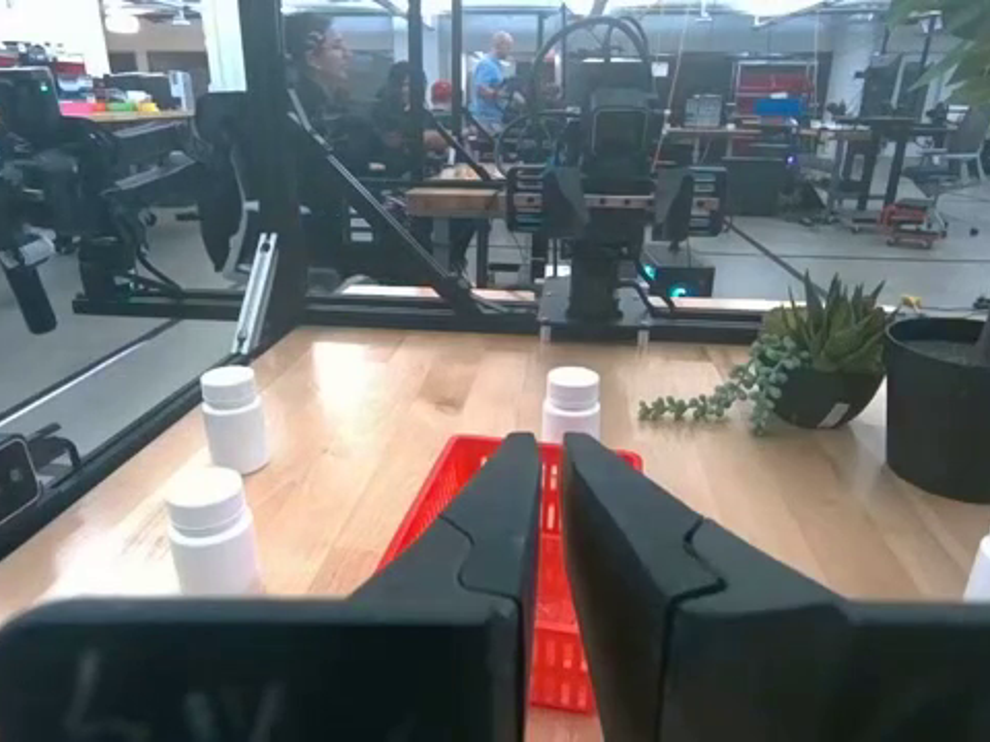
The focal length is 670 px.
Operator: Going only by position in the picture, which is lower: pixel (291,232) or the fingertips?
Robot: The fingertips are lower in the picture.
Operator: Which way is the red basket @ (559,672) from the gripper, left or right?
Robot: The side of the gripper that the red basket @ (559,672) is on is the right.
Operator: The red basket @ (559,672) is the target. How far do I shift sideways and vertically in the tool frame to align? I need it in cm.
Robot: The sideways and vertical offset from the gripper's axis to the red basket @ (559,672) is 2.1 centimeters right and 16.5 centimeters down.
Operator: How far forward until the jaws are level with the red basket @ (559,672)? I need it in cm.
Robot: To be level with the red basket @ (559,672), the gripper must still advance 12.7 centimeters.
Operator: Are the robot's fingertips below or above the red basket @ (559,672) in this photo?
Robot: In the photo, the robot's fingertips are above the red basket @ (559,672).
